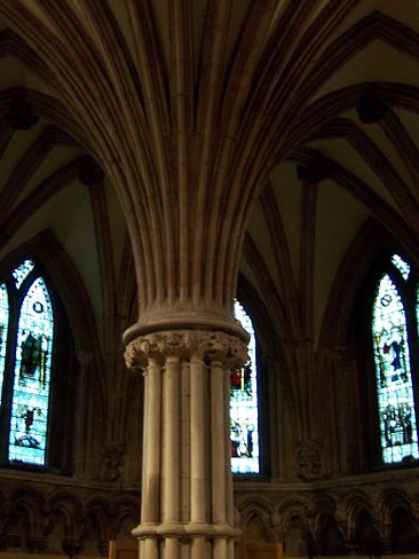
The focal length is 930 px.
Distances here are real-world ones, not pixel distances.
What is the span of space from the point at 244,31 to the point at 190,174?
213 centimetres

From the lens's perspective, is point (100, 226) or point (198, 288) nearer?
point (198, 288)

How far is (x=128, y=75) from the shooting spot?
1279cm

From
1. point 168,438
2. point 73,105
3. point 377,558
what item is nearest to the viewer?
point 168,438

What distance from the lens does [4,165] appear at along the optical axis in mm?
17467

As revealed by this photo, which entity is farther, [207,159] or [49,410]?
[49,410]

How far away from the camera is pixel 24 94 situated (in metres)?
16.2

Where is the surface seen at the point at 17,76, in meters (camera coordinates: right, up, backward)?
(-3.29, 3.49, -15.96)

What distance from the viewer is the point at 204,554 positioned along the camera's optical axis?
416 inches

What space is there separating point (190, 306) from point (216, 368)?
0.87 meters

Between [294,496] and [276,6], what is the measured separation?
389 inches

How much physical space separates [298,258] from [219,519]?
9113 mm

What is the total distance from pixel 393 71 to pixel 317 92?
1727mm

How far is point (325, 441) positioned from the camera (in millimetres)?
18764

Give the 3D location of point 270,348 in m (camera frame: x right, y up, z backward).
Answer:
(1.29, -1.46, -19.72)

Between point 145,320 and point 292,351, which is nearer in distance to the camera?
point 145,320

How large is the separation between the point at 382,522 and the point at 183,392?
7.48 metres

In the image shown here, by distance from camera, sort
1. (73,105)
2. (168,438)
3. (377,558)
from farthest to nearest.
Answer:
(377,558)
(73,105)
(168,438)

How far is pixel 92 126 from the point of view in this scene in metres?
13.3

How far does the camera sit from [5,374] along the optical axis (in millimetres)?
18229

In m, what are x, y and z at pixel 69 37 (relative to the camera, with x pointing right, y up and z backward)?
(-1.97, 3.40, -13.05)

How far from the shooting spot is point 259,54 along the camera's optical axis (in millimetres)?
12739

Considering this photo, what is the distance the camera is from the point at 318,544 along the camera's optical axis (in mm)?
18158
